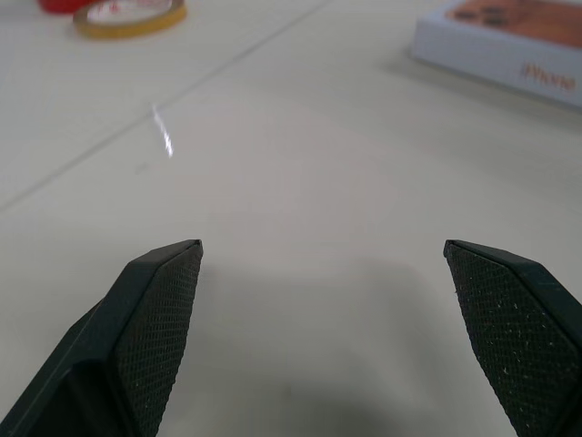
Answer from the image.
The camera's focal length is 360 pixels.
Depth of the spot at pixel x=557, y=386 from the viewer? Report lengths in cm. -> The depth is 6.0 centimetres.
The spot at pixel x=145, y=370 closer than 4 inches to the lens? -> Yes
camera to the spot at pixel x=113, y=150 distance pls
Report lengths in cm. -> I'd say 21.0 centimetres.
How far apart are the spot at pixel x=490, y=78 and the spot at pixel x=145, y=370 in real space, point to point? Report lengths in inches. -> I get 11.1 inches.
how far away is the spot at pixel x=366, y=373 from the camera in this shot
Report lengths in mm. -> The depth is 104 millimetres.
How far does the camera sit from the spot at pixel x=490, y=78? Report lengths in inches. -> About 9.9 inches.
